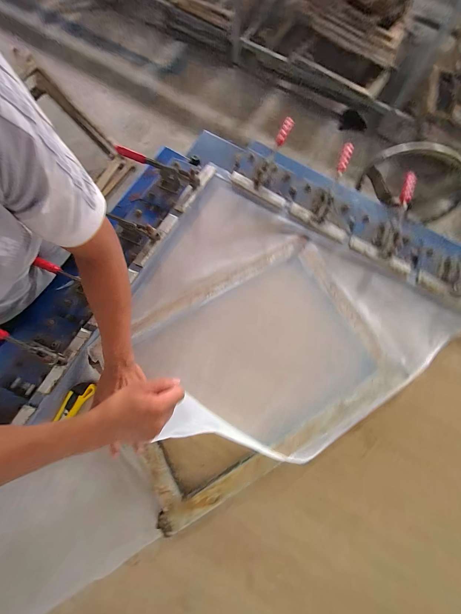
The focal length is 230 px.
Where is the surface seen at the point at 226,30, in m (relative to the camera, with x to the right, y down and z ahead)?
(-0.025, -1.794, 1.464)

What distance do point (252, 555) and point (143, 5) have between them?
2872mm

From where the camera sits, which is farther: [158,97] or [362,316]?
[158,97]

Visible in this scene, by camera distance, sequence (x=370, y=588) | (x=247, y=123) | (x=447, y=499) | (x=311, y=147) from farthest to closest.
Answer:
(x=311, y=147) > (x=247, y=123) > (x=447, y=499) > (x=370, y=588)

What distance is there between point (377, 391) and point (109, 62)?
2.604m

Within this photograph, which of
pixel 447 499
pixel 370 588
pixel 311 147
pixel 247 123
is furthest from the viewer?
pixel 311 147

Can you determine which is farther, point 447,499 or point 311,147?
point 311,147

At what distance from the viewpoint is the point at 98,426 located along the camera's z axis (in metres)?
0.296

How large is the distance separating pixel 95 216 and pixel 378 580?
75.7cm

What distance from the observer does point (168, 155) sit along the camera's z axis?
25.05 inches

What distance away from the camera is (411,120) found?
4.433 ft

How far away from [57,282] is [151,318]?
0.794 ft

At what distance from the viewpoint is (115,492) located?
45.9cm

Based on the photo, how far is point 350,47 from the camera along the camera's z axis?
1520 mm

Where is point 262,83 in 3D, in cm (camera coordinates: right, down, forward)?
(21.8, -154.1, 155.3)

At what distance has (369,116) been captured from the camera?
4.815 feet

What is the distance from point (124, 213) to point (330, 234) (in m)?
0.524

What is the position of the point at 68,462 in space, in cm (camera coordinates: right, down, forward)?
(-33.7, 32.3, 46.8)

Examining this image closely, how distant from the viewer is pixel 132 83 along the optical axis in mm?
1600

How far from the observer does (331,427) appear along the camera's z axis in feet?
1.468

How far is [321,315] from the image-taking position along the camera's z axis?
0.511m

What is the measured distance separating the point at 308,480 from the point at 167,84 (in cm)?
223.7
